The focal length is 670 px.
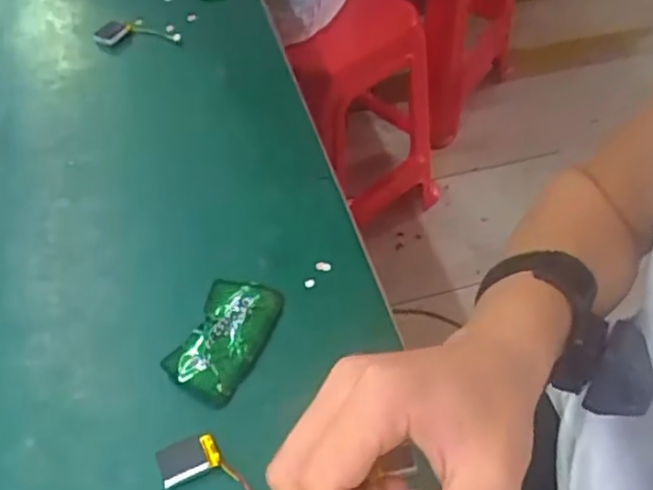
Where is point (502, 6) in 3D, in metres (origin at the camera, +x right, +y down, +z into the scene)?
(0.397, -0.539, 1.523)

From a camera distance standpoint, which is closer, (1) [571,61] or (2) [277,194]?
(2) [277,194]

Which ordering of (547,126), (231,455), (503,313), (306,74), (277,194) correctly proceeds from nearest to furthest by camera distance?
(503,313) → (231,455) → (277,194) → (306,74) → (547,126)

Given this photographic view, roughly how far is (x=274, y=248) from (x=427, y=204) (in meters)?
1.07

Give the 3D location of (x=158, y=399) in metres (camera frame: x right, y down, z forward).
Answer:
(-0.099, 0.091, 0.393)

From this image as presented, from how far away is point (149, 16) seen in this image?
65.4 cm

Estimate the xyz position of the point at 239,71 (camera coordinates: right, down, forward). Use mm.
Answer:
(-78, -156, 601)

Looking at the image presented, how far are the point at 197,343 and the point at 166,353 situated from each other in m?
0.02

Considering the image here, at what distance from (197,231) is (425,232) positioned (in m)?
1.04

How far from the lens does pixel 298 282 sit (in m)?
0.45

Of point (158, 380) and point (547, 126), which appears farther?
point (547, 126)

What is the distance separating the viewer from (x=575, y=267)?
373 millimetres

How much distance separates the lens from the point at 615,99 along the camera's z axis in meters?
1.86

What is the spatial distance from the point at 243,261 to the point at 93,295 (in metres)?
0.10

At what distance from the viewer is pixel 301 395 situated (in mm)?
406

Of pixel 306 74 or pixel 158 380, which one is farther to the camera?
pixel 306 74

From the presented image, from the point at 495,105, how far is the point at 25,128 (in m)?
1.37

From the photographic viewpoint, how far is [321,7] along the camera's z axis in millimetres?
1089

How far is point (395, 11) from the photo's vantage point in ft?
3.92

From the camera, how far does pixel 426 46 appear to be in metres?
1.26

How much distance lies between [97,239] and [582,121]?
1644mm

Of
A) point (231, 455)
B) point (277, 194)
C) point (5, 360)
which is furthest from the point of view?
point (277, 194)

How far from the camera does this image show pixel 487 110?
1.69 metres
